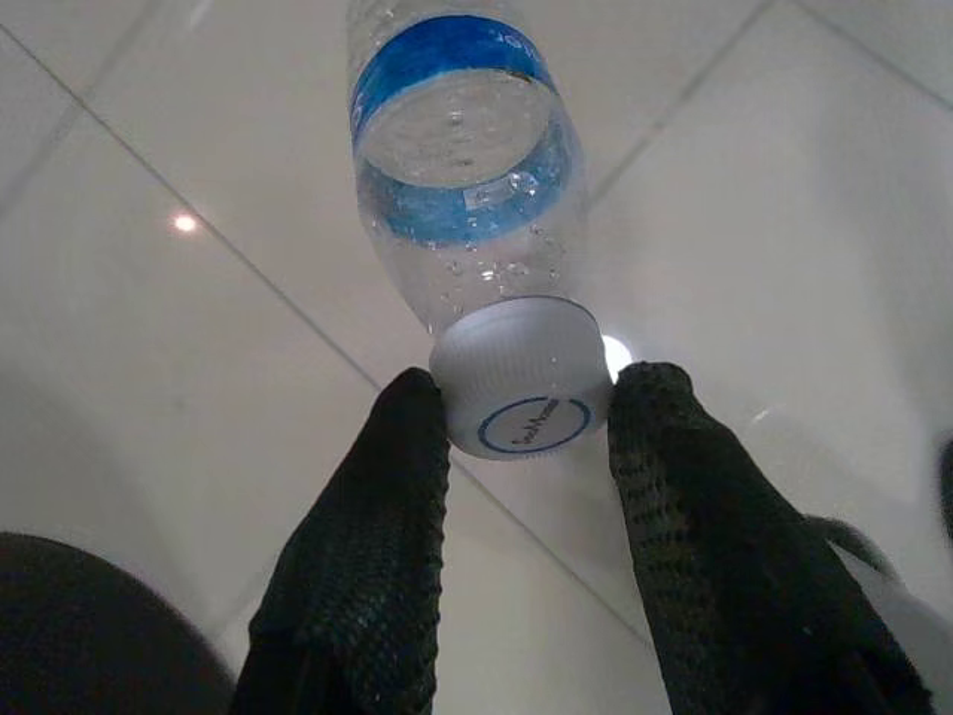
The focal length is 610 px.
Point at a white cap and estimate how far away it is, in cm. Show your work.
Pixel: (521, 373)
Edges: (444, 397), (604, 357)
Size in the image = √((604 − 444)² + (397 − 357)²) = 165 px
Actual size ≈ 2.8 cm
Distance from the camera = focal length × actual size ÷ size in the image = 610 × 2.8 ÷ 165 = 10.4 cm
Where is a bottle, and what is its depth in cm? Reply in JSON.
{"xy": [468, 155], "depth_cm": 12.4}
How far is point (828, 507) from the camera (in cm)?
55.5
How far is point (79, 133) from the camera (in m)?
0.707
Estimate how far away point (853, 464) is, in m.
0.550
